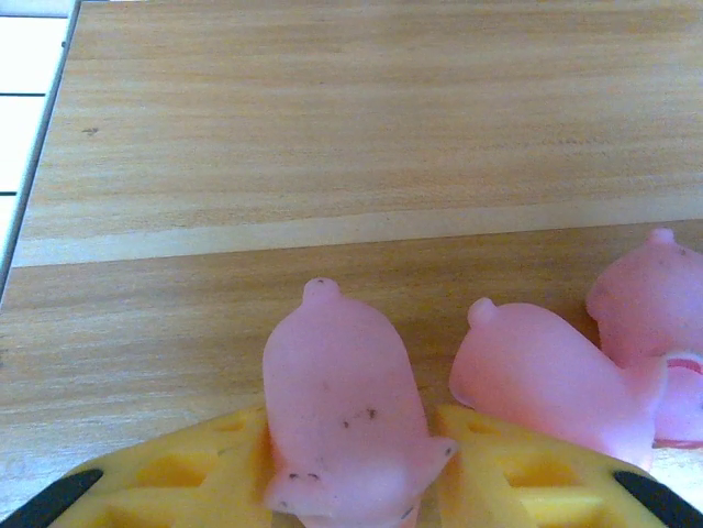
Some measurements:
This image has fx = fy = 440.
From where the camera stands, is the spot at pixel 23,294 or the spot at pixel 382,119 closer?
The spot at pixel 23,294 is nearer the lens.
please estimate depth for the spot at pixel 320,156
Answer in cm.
Around 14.1 centimeters.
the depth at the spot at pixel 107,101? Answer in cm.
It's roughly 14.8 centimeters from the lens.
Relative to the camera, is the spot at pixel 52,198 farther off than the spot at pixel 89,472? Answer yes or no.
Yes
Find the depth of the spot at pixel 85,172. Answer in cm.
Estimated at 13.4 centimeters.
